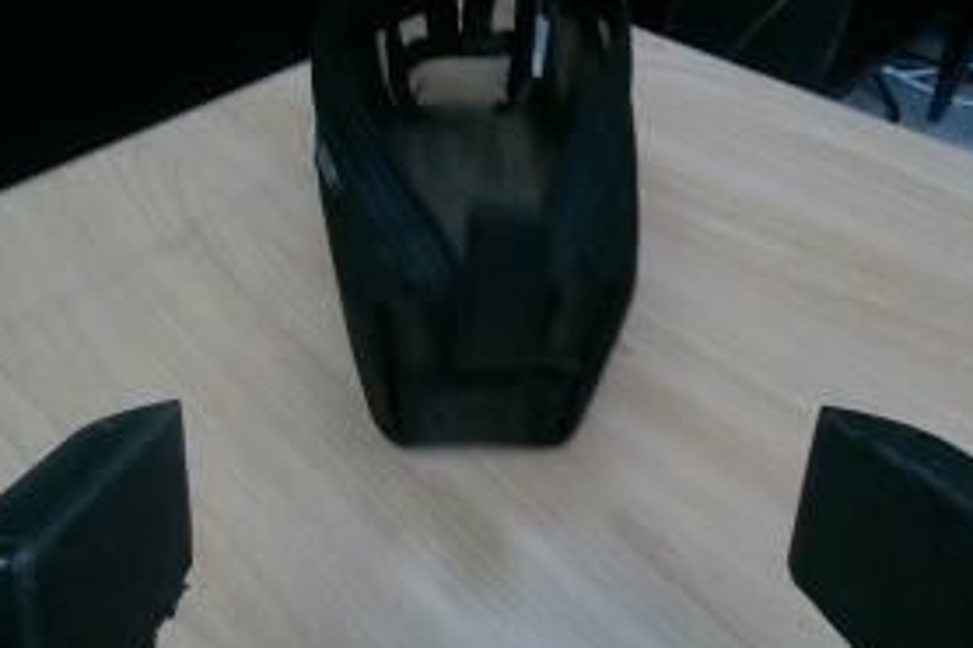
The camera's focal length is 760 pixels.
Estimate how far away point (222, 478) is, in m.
0.21
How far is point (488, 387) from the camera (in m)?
0.20
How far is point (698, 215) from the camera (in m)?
0.29
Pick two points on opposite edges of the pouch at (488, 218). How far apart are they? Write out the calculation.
Physical size ≈ 8.0 cm
Edge pixels: (326, 224), (637, 213)
Apparent size = √((637 - 326)² + (224 - 213)²) = 311 px
